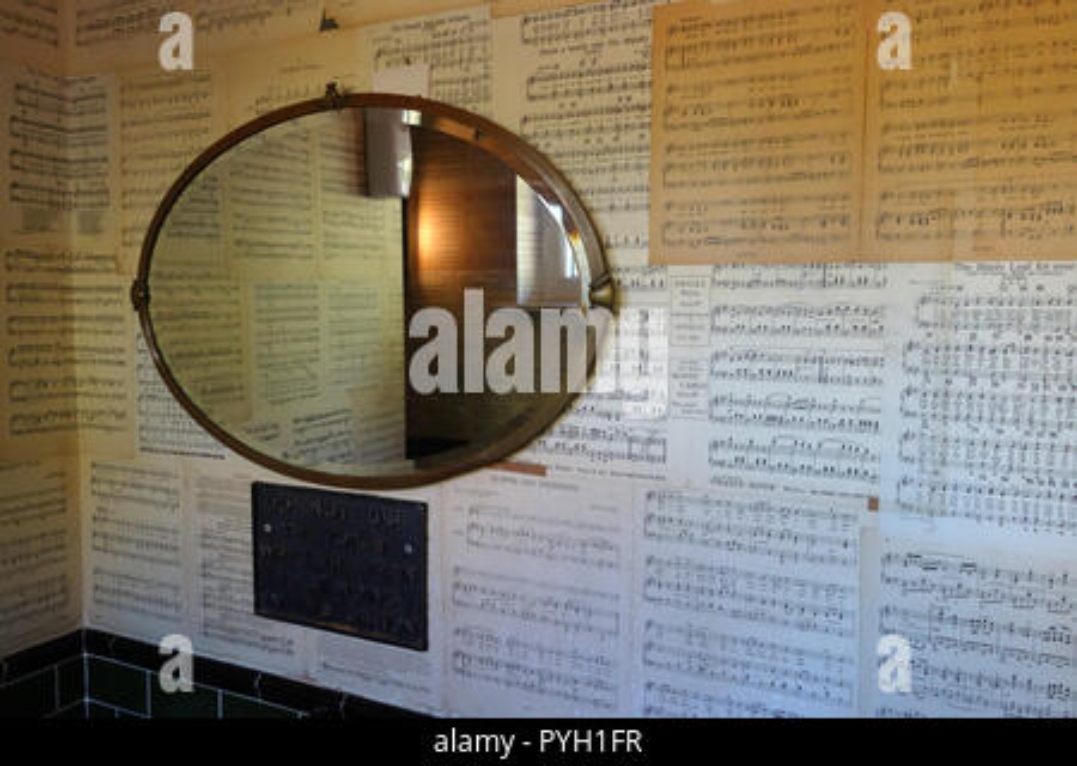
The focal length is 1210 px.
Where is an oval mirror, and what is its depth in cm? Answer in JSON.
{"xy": [372, 293], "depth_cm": 161.3}
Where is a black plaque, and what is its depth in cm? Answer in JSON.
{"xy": [341, 563], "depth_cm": 169.3}
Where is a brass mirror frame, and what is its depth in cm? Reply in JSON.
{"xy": [472, 137], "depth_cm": 153.9}
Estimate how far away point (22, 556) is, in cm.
182.0
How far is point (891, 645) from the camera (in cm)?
141.0
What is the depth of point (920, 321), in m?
1.375
